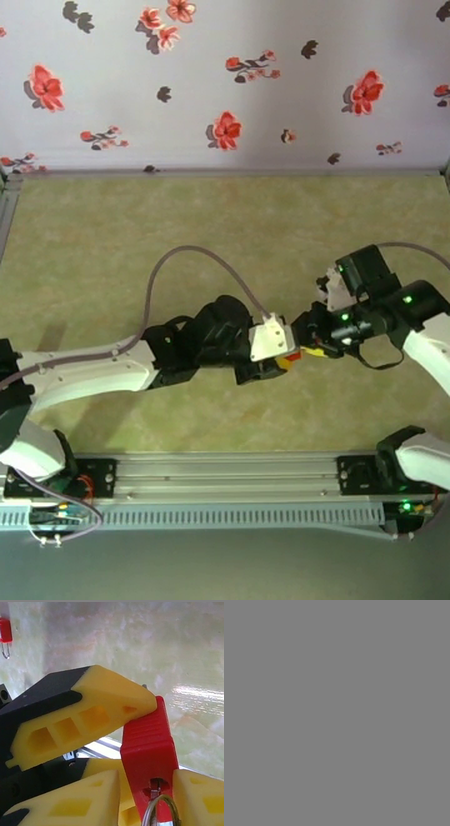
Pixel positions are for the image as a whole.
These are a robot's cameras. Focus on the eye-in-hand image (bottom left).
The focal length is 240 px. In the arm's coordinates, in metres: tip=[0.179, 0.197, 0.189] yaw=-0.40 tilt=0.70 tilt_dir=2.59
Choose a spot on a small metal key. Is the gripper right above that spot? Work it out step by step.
Small metal key: pixel (156, 790)
Spot straight below the gripper: (146, 780)
Gap right in the picture ≈ 0.005 m
Gap up in the picture ≈ -0.002 m
Picture right, in the arm's axes = (cos(yaw), sin(yaw)) = (cos(-0.40), sin(-0.40)) = (0.921, -0.389)
Picture up, in the arm's axes = (-sin(yaw), cos(yaw)) = (0.389, 0.921)
Move = gap right * picture right + gap up * picture up = 0.005 * (0.921, -0.389) + (-0.002) * (0.389, 0.921) = (0.004, -0.004) m
Goal = tip + move = (0.179, 0.197) + (0.004, -0.004) = (0.183, 0.193) m
Length of the move = sqrt(0.004^2 + (-0.004)^2) = 0.006 m
Lined up (within 0.02 m)? 0.006 < 0.02, so yes
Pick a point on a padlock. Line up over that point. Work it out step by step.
Padlock: pixel (146, 741)
Spot straight below the gripper: (146, 780)
Gap right in the picture ≈ -0.001 m
Gap up in the picture ≈ 0.016 m
Picture right, in the arm's axes = (cos(yaw), sin(yaw)) = (cos(-0.40), sin(-0.40)) = (0.921, -0.389)
Picture up, in the arm's axes = (-sin(yaw), cos(yaw)) = (0.389, 0.921)
Move = gap right * picture right + gap up * picture up = -0.001 * (0.921, -0.389) + 0.016 * (0.389, 0.921) = (0.005, 0.015) m
Goal = tip + move = (0.179, 0.197) + (0.005, 0.015) = (0.184, 0.212) m
Length of the move = sqrt(0.005^2 + 0.015^2) = 0.016 m
Already lined up (within 0.02 m)? 0.016 < 0.02, so yes
